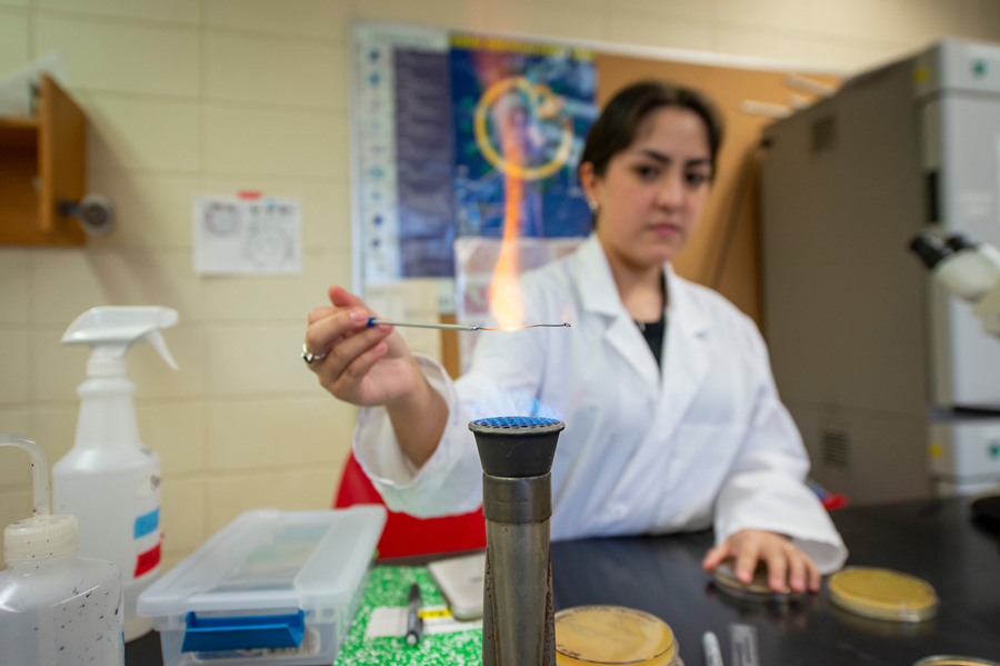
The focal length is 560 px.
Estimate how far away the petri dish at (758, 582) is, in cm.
74.5
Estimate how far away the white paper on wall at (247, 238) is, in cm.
158.0
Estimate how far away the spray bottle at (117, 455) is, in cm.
53.1
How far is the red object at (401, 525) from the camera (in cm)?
107.0
